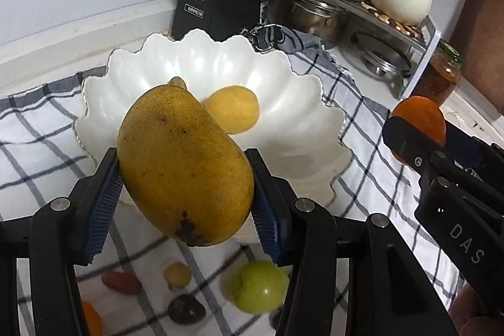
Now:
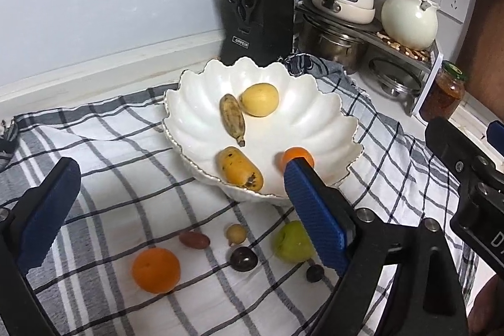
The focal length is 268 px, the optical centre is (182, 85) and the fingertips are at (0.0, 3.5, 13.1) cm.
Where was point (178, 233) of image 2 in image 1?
[101, 271]
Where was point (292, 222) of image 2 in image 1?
[251, 266]
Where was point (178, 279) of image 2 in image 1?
[101, 332]
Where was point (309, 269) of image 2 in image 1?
[277, 318]
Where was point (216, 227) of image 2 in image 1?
[151, 264]
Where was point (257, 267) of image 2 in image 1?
[206, 318]
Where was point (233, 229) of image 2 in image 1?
[173, 270]
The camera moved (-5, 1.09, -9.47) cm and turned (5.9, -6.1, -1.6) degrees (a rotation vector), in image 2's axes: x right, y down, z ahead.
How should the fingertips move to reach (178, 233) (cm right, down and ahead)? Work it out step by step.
In image 1: (101, 271)
Lens distortion: too large to triangulate
Depth by eye ≈ 26.8 cm
Right of the camera ≈ -0.5 cm
Down from the camera ≈ 16.5 cm
From the fingertips = (right, down, depth) − fingertips = (-0.5, 16.5, 26.8) − (0.0, 3.5, 13.1) = (-0.5, 13.0, 13.7) cm
Would the fingertips close on that exact spot? no
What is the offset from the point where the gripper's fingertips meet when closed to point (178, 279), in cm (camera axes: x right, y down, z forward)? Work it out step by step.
In image 1: (101, 332)
Lens distortion: too large to triangulate
Depth by eye ≈ 20.1 cm
Right of the camera ≈ -0.4 cm
Down from the camera ≈ 17.9 cm
From the fingertips = (right, down, depth) − fingertips = (-0.4, 17.9, 20.1) − (0.0, 3.5, 13.1) = (-0.4, 14.4, 7.0) cm
Would the fingertips close on that exact spot? no
